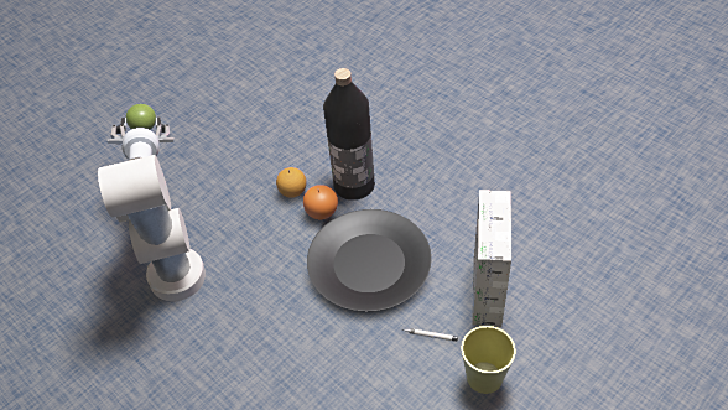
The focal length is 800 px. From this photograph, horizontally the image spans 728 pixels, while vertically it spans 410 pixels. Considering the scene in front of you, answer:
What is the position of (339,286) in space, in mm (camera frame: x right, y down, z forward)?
(-46, 157, 1535)

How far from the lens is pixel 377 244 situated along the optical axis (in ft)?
5.242

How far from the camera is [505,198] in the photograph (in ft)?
4.550

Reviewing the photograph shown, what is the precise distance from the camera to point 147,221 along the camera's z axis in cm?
135.1

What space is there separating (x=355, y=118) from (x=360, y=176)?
0.538ft

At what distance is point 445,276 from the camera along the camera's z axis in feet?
5.068

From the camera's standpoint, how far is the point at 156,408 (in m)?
1.404

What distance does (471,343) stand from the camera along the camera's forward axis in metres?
1.370

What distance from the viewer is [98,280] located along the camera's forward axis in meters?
1.587

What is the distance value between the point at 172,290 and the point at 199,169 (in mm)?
345

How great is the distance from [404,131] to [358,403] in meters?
0.659

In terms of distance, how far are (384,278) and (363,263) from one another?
55 millimetres

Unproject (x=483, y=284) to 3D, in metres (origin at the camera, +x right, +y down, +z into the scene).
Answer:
(0.203, 0.135, 1.366)

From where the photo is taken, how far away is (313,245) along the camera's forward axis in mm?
1586

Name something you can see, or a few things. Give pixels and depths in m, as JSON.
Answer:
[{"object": "bottle", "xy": [349, 138], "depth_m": 1.535}, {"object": "cup", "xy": [488, 357], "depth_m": 1.409}]
